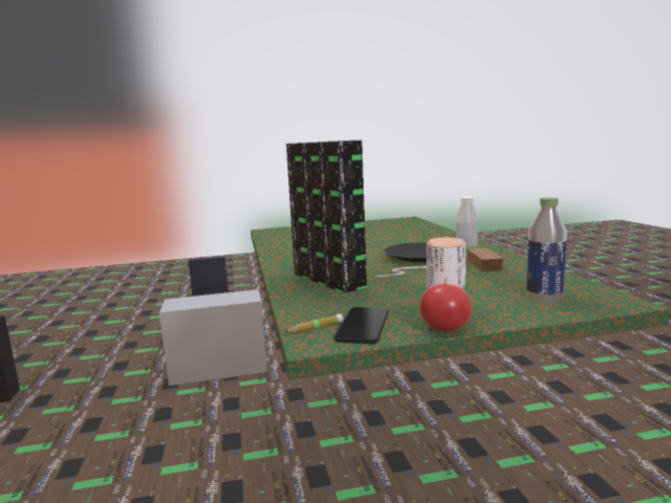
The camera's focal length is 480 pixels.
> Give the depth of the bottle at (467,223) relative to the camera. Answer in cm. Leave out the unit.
119.4
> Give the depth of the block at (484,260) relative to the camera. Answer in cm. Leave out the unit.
107.7
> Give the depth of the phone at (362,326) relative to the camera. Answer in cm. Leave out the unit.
77.4
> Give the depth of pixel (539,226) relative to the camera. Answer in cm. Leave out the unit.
84.9
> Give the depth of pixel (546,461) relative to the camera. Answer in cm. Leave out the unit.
173.5
